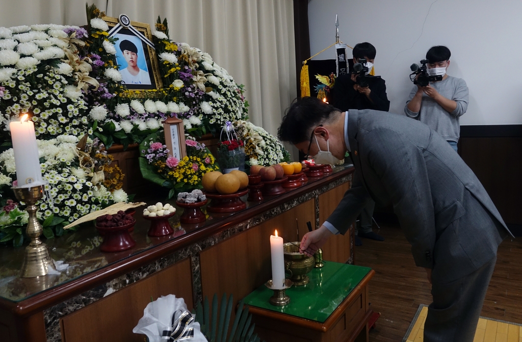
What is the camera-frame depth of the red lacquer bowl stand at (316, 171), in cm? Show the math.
Opposite edges: (305, 173), (324, 173)
Real size across the view ~ 9.5 cm
Apparent size = 324 - 305 = 19 px
Focal length ~ 420 px
Distance from the camera = focal length * real size / apparent size = 420 * 9.5 / 19 = 210.0 cm
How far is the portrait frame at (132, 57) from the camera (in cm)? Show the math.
Opposite edges: (124, 16), (146, 89)
Real size across the view ~ 34.9 cm
Apparent size = sqrt((146 - 124)**2 + (89 - 16)**2) = 76 px
Distance from the camera = focal length * real size / apparent size = 420 * 34.9 / 76 = 192.9 cm
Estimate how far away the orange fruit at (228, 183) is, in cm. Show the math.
Opposite edges: (214, 183), (240, 183)
Real size across the view ~ 8.7 cm
Apparent size = 240 - 214 = 26 px
Distance from the camera = focal length * real size / apparent size = 420 * 8.7 / 26 = 140.5 cm
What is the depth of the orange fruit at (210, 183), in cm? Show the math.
Opposite edges: (212, 171), (212, 192)
Real size across the view ~ 7.5 cm
Apparent size = 192 - 171 = 21 px
Distance from the camera = focal length * real size / apparent size = 420 * 7.5 / 21 = 150.0 cm
